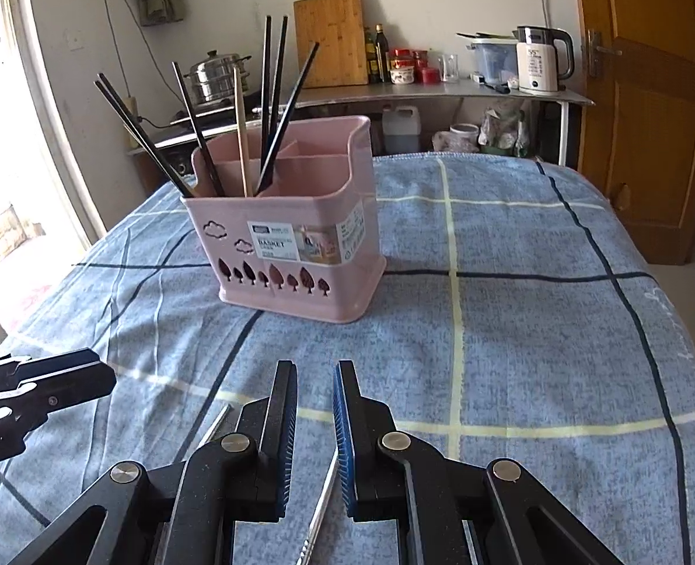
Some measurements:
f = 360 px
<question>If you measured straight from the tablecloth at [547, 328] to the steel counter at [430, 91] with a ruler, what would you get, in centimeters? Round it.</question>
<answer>110cm</answer>
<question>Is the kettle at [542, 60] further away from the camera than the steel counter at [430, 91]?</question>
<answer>no</answer>
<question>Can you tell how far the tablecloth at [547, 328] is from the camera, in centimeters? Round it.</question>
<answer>24cm</answer>
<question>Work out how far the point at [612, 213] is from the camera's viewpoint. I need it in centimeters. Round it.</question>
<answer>38cm</answer>
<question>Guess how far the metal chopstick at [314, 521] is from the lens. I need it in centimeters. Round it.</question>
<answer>16cm</answer>
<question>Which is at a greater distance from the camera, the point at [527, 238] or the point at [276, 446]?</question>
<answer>the point at [527, 238]</answer>
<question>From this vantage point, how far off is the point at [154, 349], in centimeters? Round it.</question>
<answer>28cm</answer>
